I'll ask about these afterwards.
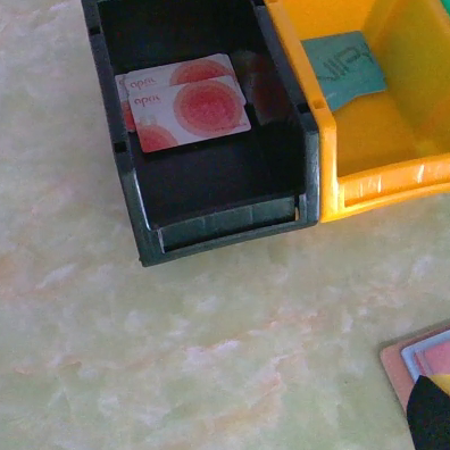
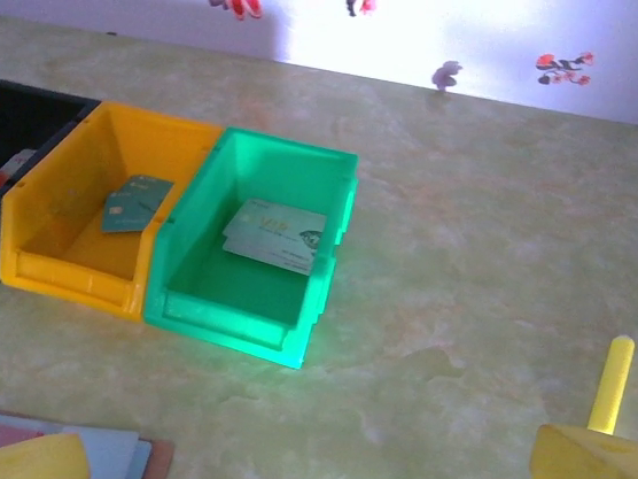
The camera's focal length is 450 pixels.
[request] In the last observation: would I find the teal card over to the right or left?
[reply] left
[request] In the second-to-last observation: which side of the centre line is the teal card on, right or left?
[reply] right
